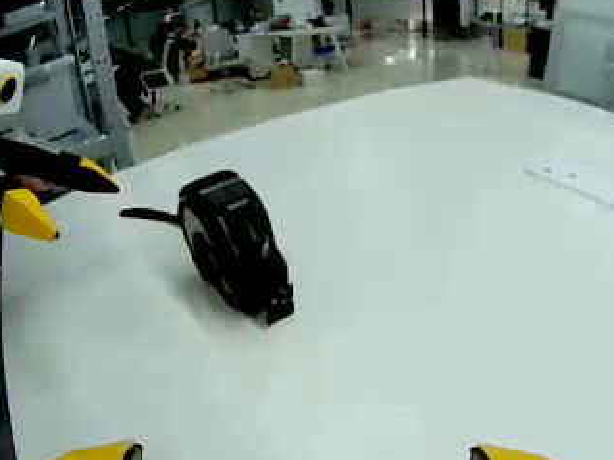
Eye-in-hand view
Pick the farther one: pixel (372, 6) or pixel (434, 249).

pixel (372, 6)

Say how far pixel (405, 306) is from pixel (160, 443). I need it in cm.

17.6

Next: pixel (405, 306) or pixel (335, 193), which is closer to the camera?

pixel (405, 306)

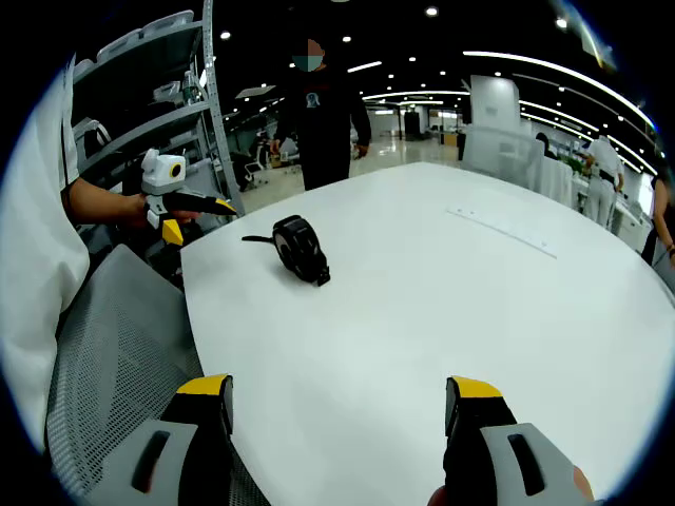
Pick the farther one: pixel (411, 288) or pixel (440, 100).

pixel (440, 100)

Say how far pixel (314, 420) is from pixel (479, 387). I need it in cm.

14.5

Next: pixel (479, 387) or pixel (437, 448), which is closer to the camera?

pixel (479, 387)

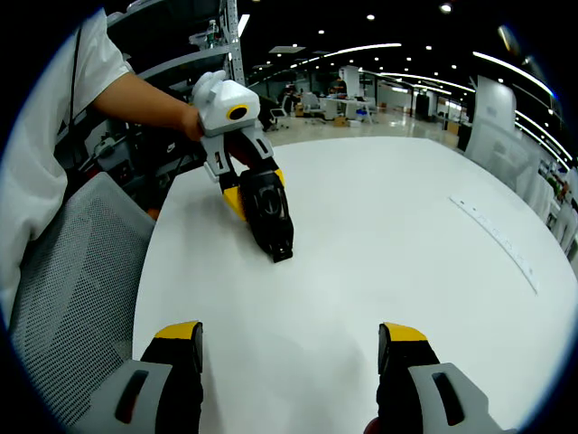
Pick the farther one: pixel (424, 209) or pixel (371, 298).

pixel (424, 209)

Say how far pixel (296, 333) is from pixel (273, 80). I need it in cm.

637.6

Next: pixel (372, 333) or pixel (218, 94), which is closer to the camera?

pixel (372, 333)

